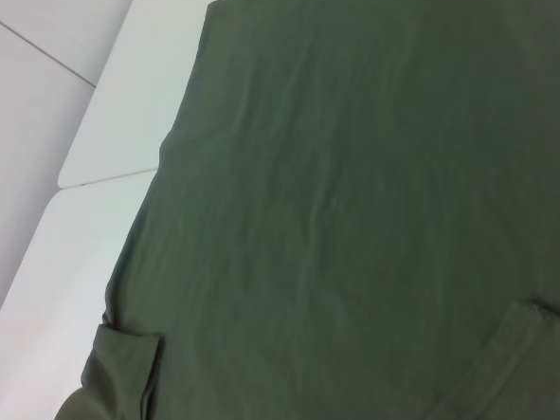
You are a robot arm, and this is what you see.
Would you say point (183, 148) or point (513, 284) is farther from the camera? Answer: point (183, 148)
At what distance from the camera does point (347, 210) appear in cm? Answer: 41.7
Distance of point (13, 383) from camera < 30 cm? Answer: Nope.
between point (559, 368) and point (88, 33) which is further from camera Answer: point (88, 33)
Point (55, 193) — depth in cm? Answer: 84.2
